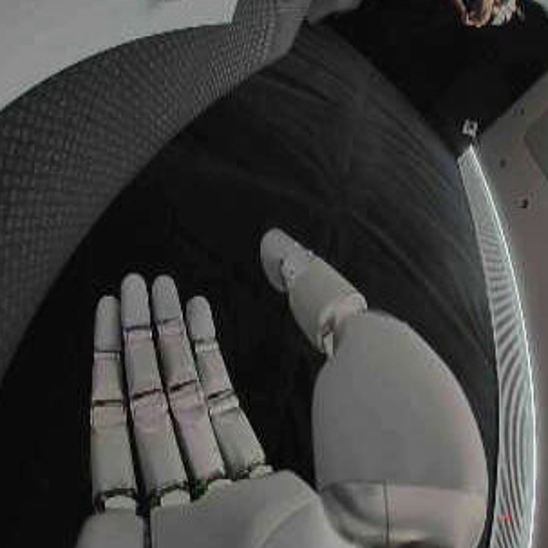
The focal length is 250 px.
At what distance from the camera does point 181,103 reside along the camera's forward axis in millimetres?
297

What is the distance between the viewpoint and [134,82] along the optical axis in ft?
0.628

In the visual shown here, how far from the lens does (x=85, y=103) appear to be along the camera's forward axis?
0.148 m

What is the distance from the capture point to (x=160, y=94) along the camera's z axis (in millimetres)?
241

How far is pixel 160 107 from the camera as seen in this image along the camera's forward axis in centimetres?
25.4

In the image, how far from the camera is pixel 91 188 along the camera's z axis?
20.1 cm

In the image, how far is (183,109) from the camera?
308mm

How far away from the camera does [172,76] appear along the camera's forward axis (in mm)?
244

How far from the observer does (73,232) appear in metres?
0.196
